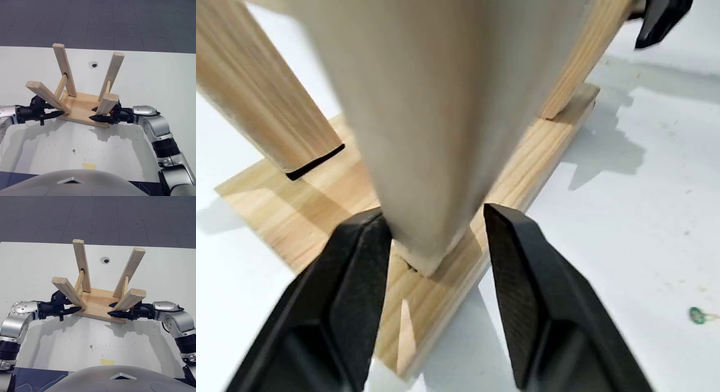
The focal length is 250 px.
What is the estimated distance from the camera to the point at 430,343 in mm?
114

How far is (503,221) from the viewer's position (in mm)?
77

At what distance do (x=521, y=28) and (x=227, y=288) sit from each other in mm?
178

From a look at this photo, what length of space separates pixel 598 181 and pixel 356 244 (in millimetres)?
193

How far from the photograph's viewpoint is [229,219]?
159 mm

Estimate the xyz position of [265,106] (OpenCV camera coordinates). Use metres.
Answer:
(-0.101, -0.053, 0.132)

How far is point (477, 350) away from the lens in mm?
122

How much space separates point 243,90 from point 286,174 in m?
0.058

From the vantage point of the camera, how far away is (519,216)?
0.080 meters

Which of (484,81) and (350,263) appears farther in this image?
(350,263)

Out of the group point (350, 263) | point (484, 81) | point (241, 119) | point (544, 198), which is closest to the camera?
point (484, 81)

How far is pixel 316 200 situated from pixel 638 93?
336 mm

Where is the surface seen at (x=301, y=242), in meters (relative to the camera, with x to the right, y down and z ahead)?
(-0.086, 0.021, 0.138)

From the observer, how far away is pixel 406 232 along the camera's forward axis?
8.3 centimetres

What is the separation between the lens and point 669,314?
0.446 feet

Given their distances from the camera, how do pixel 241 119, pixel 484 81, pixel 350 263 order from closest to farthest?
1. pixel 484 81
2. pixel 350 263
3. pixel 241 119

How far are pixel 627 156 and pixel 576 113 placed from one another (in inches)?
2.30

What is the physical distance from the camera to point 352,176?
6.54 inches

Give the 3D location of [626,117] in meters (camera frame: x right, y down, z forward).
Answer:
(0.171, -0.089, 0.248)

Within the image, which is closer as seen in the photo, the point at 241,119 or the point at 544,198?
the point at 241,119

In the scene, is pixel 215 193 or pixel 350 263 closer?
pixel 350 263

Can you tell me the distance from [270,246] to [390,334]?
89mm

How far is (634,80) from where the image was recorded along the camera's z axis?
0.955ft
